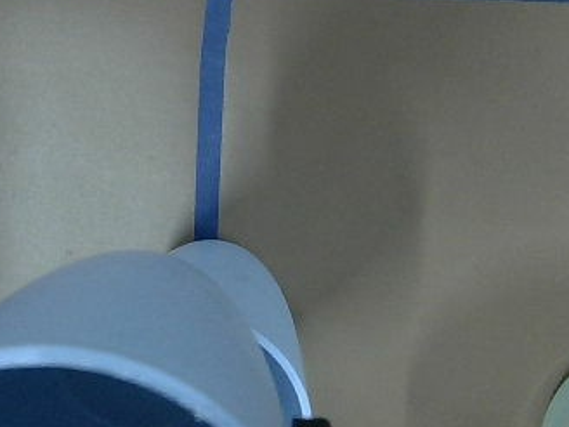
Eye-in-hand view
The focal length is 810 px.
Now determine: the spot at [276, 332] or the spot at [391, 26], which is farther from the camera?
the spot at [391, 26]
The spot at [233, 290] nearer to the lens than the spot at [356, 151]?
yes
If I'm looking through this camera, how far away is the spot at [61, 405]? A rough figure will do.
around 9 in
